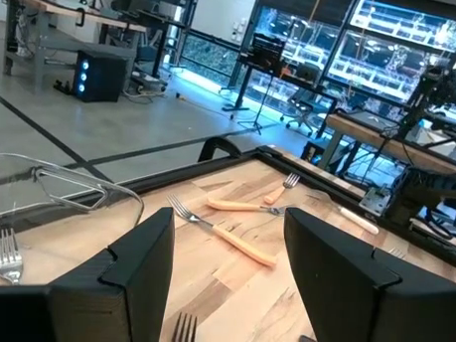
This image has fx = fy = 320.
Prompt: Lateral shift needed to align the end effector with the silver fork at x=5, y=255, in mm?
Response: 217 left

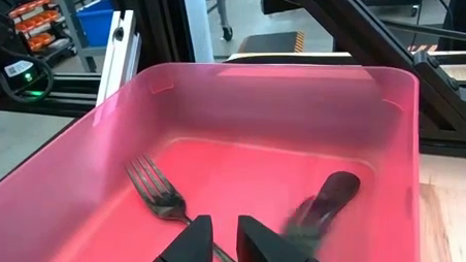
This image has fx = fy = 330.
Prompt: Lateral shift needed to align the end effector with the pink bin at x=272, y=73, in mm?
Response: 47 right

